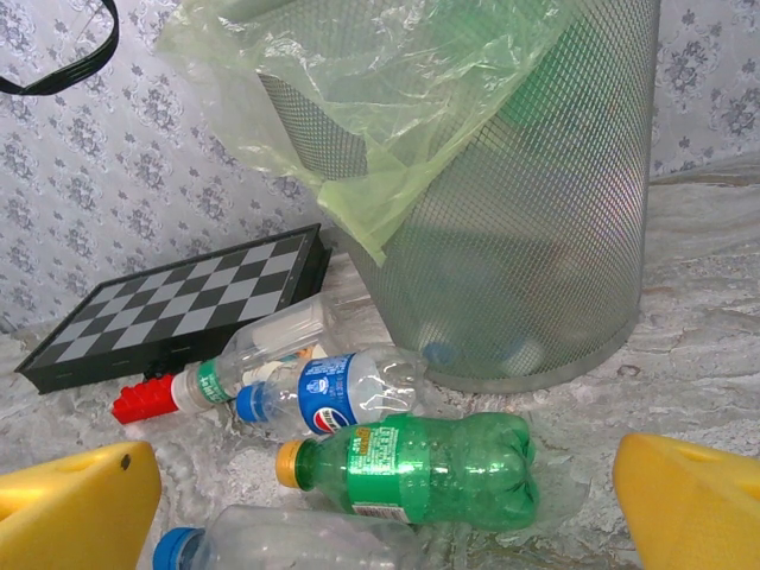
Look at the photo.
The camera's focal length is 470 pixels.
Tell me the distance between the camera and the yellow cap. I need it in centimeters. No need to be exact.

30

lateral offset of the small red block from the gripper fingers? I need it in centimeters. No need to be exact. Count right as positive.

-23

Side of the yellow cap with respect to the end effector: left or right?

left

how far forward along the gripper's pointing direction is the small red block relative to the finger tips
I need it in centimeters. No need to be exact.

29

